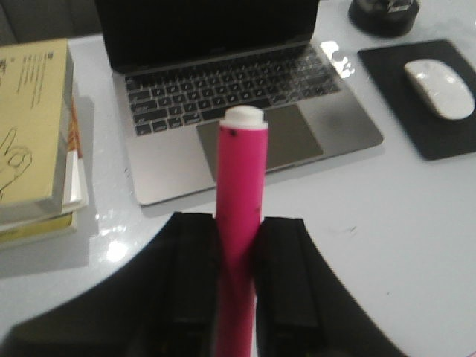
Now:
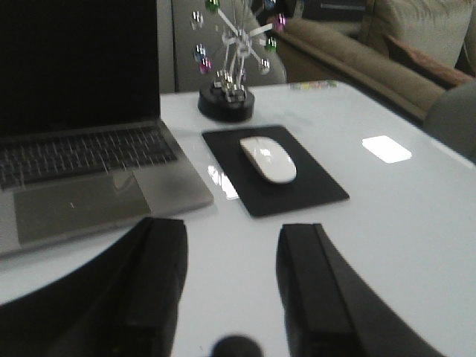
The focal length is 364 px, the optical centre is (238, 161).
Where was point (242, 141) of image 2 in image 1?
[407, 66]
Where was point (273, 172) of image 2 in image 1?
[446, 105]
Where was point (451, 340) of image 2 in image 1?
out of view
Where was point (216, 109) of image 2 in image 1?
[372, 20]
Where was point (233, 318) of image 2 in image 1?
[417, 268]
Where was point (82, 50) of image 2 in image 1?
out of view
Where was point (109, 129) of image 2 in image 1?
[264, 51]
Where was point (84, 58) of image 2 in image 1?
out of view
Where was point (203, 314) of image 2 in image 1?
[388, 262]
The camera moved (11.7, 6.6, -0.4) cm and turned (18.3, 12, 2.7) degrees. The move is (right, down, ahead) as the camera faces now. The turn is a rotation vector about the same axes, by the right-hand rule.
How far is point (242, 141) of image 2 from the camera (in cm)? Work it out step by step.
Match in image 1: (407, 66)
Lens distortion: small
Without the rotation = (407, 66) rotated by (-18.3, -12, -2.7) degrees = (316, 182)
Shift in x = 316 - 242 = 74 px
Pixels from centre = 316 - 238 = 78 px
Depth = (focal length · move right - pixels from centre · move ahead) / shift = (364 · 11.7 - 78 · (-0.4)) / 74 = (4258.8 - (-31.2)) / 74 = 4290 / 74 = 58.0 cm
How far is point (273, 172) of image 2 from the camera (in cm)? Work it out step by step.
Match in image 1: (446, 105)
Lens distortion: small
Without the rotation = (446, 105) rotated by (-18.3, -12, -2.7) degrees = (354, 215)
Shift in x = 354 - 273 = 81 px
Pixels from centre = 354 - 238 = 116 px
Depth = (focal length · move right - pixels from centre · move ahead) / shift = (364 · 11.7 - 116 · (-0.4)) / 81 = (4258.8 - (-46.4)) / 81 = 4305.2 / 81 = 53.2 cm
